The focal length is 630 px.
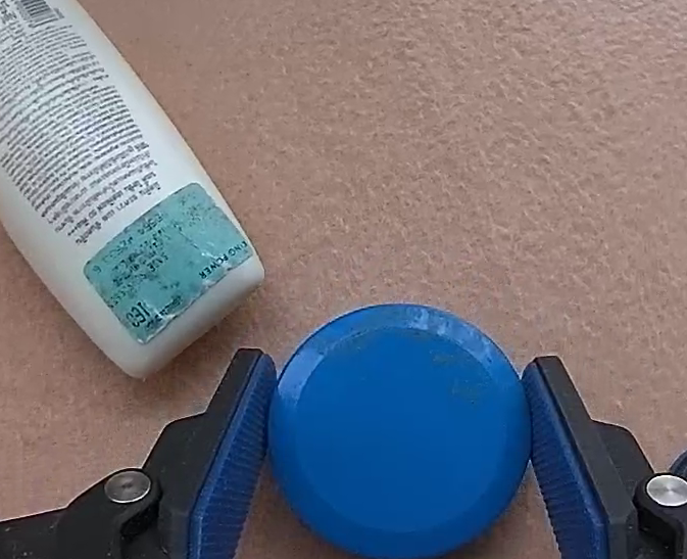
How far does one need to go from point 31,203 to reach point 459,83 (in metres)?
0.112

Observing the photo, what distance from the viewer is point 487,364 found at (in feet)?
0.378

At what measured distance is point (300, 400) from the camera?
0.116 m

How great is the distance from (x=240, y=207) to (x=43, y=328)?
56mm

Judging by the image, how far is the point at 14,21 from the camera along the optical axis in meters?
0.130

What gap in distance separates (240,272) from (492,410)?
55 mm

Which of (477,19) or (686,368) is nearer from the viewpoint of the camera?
(686,368)

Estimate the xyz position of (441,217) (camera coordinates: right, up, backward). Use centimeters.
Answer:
(2.3, 1.5, -14.7)

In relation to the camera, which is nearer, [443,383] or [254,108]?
[443,383]

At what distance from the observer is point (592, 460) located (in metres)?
0.088

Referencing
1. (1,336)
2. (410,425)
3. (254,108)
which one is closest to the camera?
(410,425)

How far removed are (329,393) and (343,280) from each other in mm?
33

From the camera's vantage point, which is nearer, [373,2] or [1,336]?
[1,336]

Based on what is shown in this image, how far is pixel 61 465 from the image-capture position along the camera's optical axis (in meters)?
0.125

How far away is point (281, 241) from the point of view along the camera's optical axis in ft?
0.473

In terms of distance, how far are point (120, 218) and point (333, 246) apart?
0.049 meters

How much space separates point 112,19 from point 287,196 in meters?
0.081

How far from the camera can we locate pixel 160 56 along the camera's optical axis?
0.531 ft

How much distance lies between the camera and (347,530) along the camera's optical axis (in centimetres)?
11.1

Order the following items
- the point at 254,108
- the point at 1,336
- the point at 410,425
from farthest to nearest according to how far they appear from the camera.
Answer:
the point at 254,108
the point at 1,336
the point at 410,425

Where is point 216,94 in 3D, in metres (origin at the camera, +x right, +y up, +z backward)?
(-0.034, 0.048, -0.158)

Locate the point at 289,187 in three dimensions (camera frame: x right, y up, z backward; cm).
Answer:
(-1.3, 2.2, -14.9)

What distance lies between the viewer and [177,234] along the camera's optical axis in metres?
0.119
